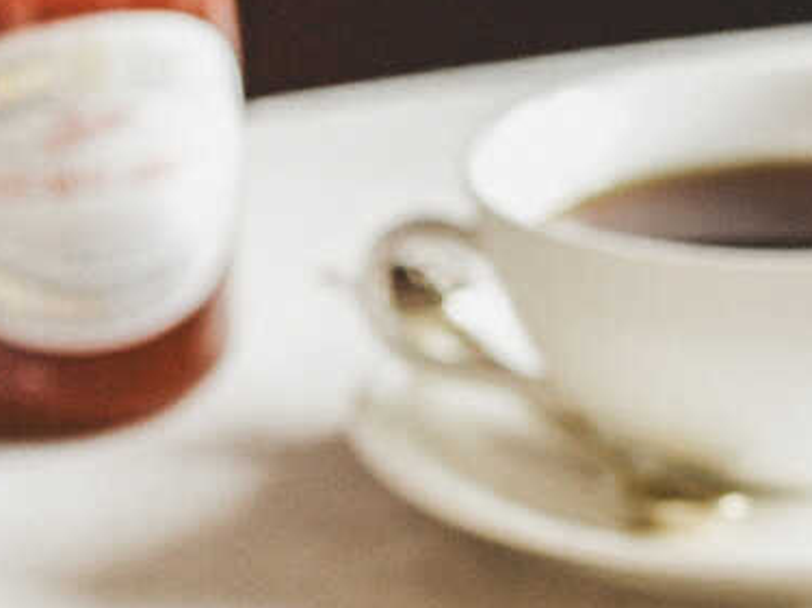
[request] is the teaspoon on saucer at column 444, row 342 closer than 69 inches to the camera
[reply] yes
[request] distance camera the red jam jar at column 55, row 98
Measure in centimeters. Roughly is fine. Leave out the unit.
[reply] 79
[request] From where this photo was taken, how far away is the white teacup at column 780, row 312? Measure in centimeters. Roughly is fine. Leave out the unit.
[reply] 74
